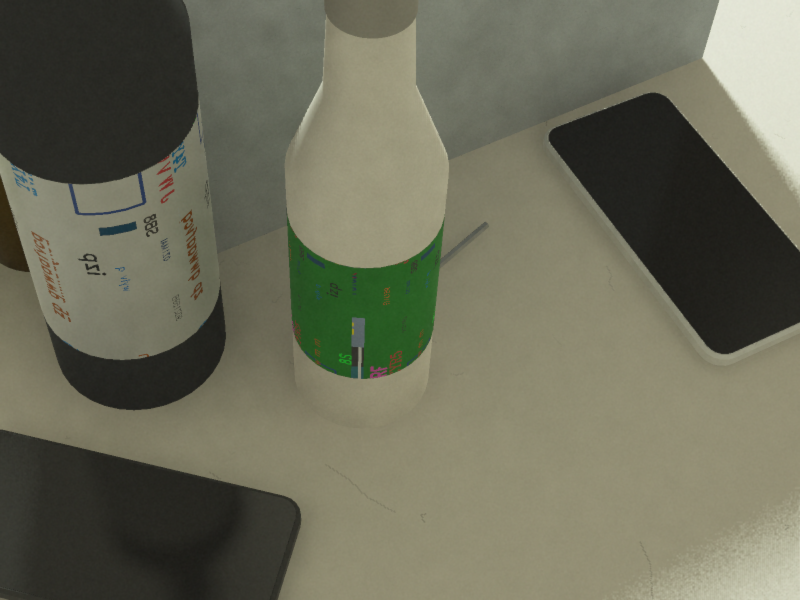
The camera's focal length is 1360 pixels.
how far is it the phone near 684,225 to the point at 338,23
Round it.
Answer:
11 in
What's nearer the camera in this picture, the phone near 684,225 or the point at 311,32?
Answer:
the point at 311,32
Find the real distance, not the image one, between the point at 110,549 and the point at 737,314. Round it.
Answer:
12 in
